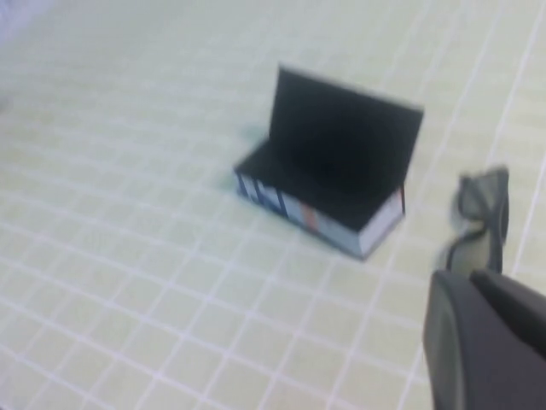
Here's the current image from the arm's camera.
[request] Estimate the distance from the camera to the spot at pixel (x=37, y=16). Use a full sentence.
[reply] The spot at pixel (x=37, y=16) sits 0.973 m from the camera.
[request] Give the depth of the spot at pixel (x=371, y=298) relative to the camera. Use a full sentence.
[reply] Looking through the camera, the spot at pixel (x=371, y=298) is about 0.434 m away.
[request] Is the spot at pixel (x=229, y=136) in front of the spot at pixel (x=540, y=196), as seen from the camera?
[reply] Nope.
